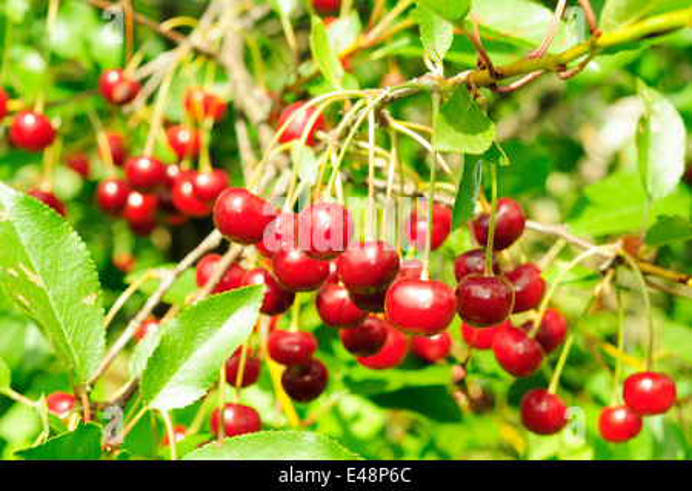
checking depth order, the spot at pixel <614, 257> or the ripe cherry at <420, 307> nearer the camera? ripe cherry at <420, 307>
In this picture, how far from the camera is the green leaf at <274, 448> in inches? 11.5
what is distance between the ripe cherry at <420, 307> and the green leaf at <274, 448>
Report lengths in inches. 2.2
The spot at pixel <620, 8> — depth in inches? 10.4
